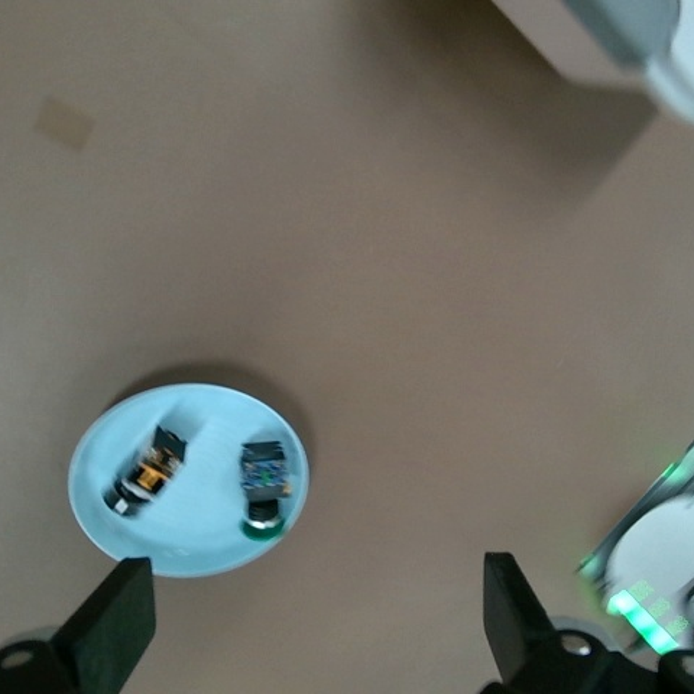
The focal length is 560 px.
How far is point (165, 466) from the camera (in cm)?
42.3
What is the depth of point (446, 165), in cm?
42.0
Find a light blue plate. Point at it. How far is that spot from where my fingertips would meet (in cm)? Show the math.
Where the fingertips would meet: pixel (322, 565), depth ~ 16.4 cm
Light blue plate: pixel (190, 534), depth ~ 49.3 cm
Ahead = object depth - fingertip depth = 49.3 - 16.4 = 32.9 cm
Right of the fingertips ~ -13.7 cm
Down from the fingertips ~ 9.7 cm
Distance = sqrt(ahead**2 + right**2 + down**2) = sqrt(32.9**2 + (-13.7)**2 + 9.7**2) = 36.9 cm
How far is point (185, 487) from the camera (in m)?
0.474
